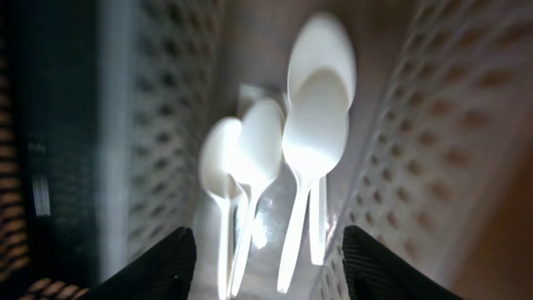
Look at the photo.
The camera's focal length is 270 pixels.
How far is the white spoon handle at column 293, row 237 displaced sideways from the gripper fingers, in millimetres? 22 millimetres right.
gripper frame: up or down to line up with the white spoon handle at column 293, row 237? Down.
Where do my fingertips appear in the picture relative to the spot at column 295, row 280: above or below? Above.
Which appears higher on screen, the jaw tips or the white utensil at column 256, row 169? The white utensil at column 256, row 169.
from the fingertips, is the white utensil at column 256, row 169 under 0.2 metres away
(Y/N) Y.
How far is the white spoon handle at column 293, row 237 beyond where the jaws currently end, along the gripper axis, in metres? About 0.087 metres.
